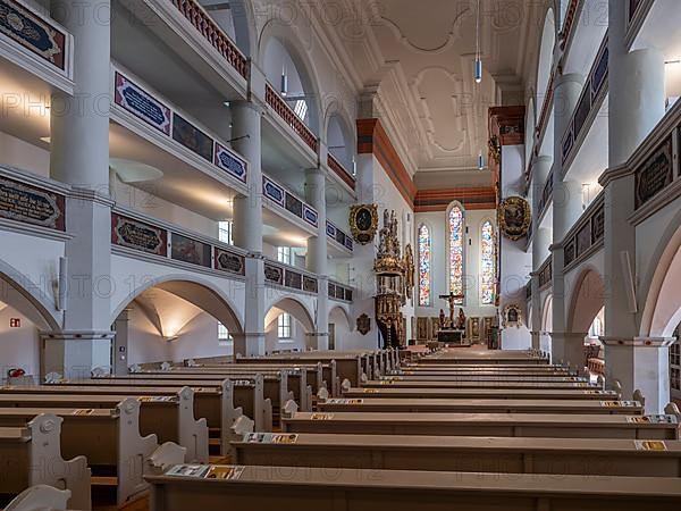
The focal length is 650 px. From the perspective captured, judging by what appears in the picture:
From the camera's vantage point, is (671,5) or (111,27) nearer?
(671,5)

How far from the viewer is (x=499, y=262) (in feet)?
76.3

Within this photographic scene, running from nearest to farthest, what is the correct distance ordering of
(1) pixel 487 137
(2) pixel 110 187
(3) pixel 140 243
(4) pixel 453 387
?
(4) pixel 453 387 → (3) pixel 140 243 → (2) pixel 110 187 → (1) pixel 487 137

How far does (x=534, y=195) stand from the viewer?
18.5 meters

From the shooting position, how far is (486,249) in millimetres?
33438

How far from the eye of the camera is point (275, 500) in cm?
268

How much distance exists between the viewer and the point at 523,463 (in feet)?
11.1

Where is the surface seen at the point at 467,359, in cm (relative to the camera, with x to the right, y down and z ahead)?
(237, 195, 1221)

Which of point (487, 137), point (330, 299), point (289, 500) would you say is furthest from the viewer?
point (487, 137)

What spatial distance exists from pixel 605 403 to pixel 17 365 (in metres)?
10.3

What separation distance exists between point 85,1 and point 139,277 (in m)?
3.96

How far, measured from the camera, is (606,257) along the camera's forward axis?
7.71m

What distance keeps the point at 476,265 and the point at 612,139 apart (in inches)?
1030

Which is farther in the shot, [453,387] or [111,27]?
[111,27]

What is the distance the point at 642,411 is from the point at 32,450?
4107mm

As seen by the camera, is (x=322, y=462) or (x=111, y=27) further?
(x=111, y=27)

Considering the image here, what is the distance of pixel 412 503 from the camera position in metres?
2.59

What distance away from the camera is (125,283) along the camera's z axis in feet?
31.2

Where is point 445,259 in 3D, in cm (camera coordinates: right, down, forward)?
(545, 21, 3381)

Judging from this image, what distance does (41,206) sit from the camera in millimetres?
7898

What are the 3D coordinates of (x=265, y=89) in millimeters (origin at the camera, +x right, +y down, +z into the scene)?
(-1735, -3822, 14961)

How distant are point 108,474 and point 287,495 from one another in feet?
10.3

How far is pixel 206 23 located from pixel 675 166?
30.3ft
